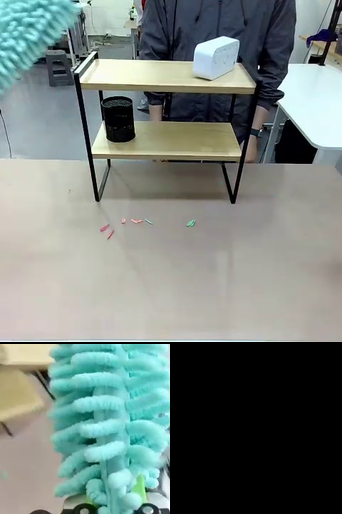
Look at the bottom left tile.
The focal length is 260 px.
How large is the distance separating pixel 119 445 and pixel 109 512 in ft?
0.098

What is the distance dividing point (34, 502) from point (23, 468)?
0.353ft

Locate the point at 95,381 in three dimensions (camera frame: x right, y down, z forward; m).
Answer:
(0.005, -0.021, 0.117)

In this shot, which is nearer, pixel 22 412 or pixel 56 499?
pixel 22 412

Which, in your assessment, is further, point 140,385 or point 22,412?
point 22,412

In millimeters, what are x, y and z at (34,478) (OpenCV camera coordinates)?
(-150, 149, 759)

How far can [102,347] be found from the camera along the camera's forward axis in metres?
0.118

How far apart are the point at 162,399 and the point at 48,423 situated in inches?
35.31

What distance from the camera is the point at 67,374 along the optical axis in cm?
12.4

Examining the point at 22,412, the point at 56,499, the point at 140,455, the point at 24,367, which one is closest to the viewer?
the point at 140,455

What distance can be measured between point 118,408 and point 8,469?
63.0 centimetres

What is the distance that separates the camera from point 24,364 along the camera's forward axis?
0.351 meters

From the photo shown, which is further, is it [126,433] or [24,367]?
[24,367]

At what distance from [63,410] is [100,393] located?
2.1cm

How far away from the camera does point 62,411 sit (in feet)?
0.419

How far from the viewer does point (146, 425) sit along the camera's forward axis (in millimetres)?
123

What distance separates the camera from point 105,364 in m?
0.119

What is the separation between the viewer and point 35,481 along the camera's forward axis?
75.7 centimetres

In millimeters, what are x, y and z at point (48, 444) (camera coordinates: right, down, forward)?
(-130, 57, 919)

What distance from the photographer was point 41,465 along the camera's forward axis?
0.820m

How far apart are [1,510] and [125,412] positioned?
0.560 meters

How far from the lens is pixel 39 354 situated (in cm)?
40.5

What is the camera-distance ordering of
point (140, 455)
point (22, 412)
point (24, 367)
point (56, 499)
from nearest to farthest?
point (140, 455) < point (24, 367) < point (22, 412) < point (56, 499)
